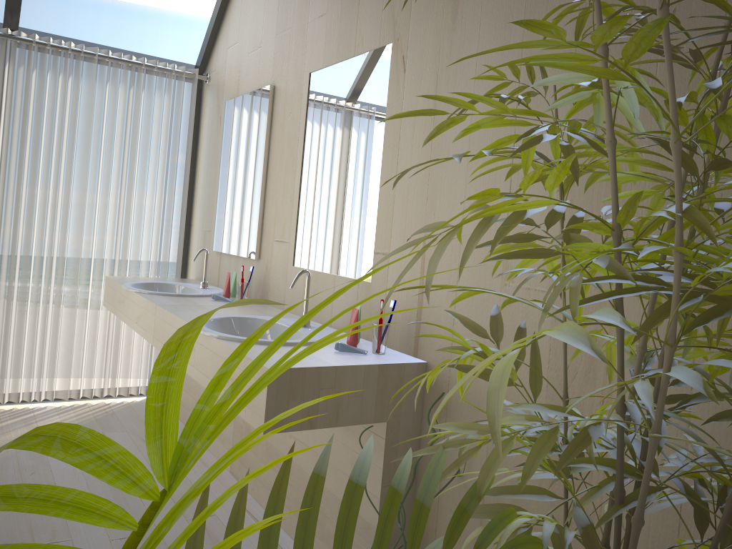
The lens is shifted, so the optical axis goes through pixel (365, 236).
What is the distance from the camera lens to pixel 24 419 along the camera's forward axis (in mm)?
3403

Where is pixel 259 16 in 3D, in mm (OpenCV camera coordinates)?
(-572, -1176, 3387)

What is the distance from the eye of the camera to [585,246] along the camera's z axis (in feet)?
2.47

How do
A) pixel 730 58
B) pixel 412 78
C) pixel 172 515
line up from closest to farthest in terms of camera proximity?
pixel 172 515 → pixel 730 58 → pixel 412 78

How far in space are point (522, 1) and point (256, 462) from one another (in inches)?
80.8

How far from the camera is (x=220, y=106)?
12.5 feet

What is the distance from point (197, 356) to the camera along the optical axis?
7.17 feet

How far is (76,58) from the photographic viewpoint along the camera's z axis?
368cm

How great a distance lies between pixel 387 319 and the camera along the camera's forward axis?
7.09 feet

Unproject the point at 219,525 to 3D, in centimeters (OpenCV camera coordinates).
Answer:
(-56, 110, 241)

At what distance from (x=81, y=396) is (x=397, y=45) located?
2.88 metres

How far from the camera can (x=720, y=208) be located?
80cm

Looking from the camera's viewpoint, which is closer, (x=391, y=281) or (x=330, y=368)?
(x=330, y=368)

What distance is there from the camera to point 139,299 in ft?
9.71

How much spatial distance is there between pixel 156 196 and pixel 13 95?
94 cm

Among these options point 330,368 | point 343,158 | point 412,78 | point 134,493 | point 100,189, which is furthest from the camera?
point 100,189

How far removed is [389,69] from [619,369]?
172 centimetres

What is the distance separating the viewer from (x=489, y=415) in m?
0.42

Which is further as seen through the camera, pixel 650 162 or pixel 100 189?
pixel 100 189

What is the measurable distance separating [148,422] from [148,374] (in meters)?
4.02

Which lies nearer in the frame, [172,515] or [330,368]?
[172,515]

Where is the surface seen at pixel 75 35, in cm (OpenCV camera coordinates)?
(-590, -409, 1286)

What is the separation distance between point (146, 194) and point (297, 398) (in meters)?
2.60
